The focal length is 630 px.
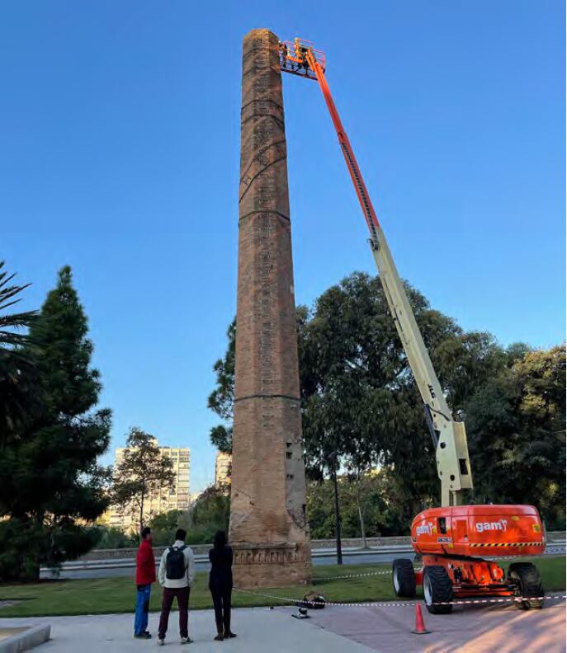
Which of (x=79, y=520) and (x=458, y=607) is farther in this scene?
(x=79, y=520)

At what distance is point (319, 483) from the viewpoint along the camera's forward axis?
33188 mm

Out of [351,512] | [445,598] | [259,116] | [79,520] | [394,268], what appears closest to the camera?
[445,598]

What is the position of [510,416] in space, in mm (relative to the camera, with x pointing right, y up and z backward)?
(8605, -3426, -23797)

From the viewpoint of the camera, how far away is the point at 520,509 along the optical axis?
1180cm

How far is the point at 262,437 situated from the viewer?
17.6 m

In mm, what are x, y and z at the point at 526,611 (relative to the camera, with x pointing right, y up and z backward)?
(4407, -5178, -11398)

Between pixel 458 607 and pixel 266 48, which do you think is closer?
pixel 458 607

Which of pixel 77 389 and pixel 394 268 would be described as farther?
pixel 77 389

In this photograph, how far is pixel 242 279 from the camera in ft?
64.6

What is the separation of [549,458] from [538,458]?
0.91 m

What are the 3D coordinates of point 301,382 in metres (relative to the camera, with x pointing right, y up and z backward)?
(0.97, -2.96, -33.38)

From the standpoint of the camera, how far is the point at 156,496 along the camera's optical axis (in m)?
42.4

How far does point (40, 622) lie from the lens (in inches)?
453

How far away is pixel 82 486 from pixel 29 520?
2.39 metres

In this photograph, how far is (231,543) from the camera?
17312 millimetres

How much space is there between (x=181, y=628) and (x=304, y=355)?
79.6ft

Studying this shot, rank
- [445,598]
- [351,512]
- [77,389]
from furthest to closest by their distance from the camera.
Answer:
[351,512] > [77,389] > [445,598]

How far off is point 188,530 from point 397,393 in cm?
2341

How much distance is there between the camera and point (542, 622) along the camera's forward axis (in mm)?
10070

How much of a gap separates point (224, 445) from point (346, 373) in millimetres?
7573

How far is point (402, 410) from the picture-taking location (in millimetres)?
29891

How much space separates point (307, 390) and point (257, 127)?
1610 centimetres
